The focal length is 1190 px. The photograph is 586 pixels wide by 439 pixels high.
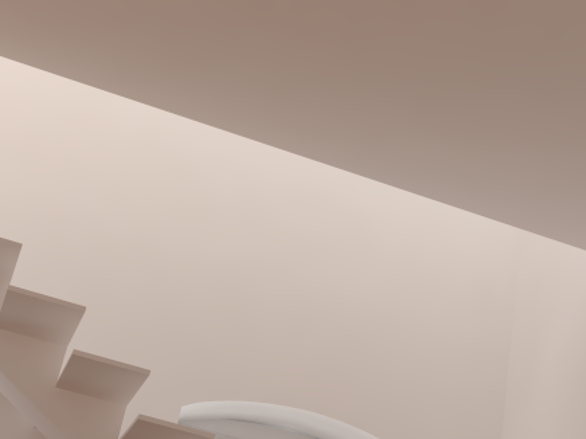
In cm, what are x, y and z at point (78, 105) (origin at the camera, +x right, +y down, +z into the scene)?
(-111, -59, 622)

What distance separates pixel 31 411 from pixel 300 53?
1852 millimetres

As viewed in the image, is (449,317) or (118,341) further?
(449,317)

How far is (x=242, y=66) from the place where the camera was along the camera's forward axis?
180 inches

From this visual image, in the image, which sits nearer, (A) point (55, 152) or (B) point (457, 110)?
(B) point (457, 110)

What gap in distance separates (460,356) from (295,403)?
0.98 meters

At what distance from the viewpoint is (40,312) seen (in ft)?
15.4

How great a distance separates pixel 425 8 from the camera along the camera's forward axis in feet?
13.3

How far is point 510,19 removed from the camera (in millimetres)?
4023

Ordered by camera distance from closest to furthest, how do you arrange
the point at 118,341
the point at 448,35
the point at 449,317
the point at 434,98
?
the point at 448,35
the point at 434,98
the point at 118,341
the point at 449,317

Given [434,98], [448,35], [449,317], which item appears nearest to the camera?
[448,35]

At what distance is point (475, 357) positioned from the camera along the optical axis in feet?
20.9

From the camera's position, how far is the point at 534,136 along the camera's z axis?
4.62 metres

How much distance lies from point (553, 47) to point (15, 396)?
258 centimetres

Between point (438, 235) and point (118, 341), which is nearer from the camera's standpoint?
point (118, 341)

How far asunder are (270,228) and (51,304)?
6.19ft

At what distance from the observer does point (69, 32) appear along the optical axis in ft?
15.0

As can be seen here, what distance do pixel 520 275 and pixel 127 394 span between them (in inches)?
105

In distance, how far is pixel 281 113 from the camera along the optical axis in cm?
481

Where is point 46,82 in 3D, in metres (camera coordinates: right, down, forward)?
(-1.27, -0.71, 6.22)

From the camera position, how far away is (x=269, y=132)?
195 inches

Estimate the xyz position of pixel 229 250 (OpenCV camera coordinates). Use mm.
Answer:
(-326, 158, 6161)

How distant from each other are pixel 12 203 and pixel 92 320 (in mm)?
701
